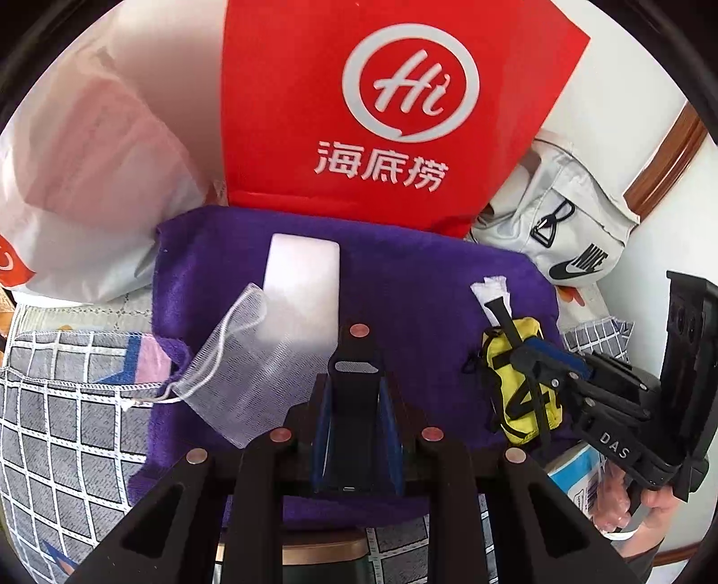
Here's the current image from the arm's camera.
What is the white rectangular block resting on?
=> The white block is resting on the purple towel.
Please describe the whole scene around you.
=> A purple cloth is spread over a grey fabric with white grid lines, and a few small items lie on it. Behind it stand a big red bag with white lettering, a pale plastic bag and a white bag with a Nike logo. Black gripper parts reach in from the bottom, and a hand is visible near a black device on the right.
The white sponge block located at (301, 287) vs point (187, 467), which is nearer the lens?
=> point (187, 467)
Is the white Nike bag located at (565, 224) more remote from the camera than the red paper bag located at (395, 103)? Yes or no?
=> yes
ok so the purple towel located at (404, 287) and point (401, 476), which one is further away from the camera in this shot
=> the purple towel located at (404, 287)
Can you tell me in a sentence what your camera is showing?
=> My camera shows a purple towel with a white block, a mesh pouch and a small yellow and black item on it, with bags behind it and black gripper parts in front.
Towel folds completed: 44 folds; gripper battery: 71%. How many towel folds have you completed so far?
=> I have completed 44 folds.
